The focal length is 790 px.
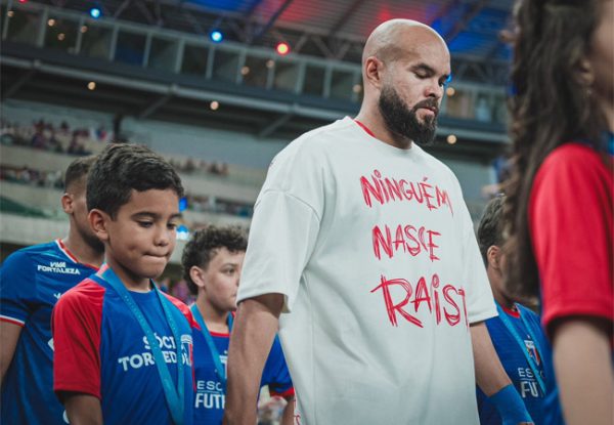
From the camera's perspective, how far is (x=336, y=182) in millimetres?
2467

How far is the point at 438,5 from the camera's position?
961 inches

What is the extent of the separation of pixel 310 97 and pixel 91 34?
687 cm

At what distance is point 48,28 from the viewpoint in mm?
22625

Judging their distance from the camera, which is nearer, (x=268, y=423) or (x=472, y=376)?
(x=472, y=376)

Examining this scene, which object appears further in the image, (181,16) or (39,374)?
(181,16)

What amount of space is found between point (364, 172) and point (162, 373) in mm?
899

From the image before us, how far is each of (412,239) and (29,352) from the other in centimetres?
181

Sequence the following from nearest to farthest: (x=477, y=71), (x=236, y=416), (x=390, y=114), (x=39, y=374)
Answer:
(x=236, y=416) → (x=390, y=114) → (x=39, y=374) → (x=477, y=71)

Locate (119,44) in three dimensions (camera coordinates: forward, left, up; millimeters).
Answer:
(23953, 5659, 5058)

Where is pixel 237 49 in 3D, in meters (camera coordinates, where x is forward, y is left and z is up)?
(25.19, 2.19, 5.16)

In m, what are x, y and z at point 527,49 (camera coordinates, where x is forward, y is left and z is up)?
(1.38, -0.38, 0.28)

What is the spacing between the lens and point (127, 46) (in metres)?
24.1

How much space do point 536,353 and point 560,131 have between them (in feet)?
7.12

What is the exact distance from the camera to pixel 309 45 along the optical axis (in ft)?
88.2

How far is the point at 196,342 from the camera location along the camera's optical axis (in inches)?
149

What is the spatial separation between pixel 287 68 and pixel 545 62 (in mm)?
24964

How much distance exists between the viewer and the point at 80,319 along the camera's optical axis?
248 cm

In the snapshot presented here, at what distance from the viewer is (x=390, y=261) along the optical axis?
2.39 m

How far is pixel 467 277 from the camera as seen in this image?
8.77ft

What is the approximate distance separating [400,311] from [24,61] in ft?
69.6

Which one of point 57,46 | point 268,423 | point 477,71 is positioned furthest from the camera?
point 477,71
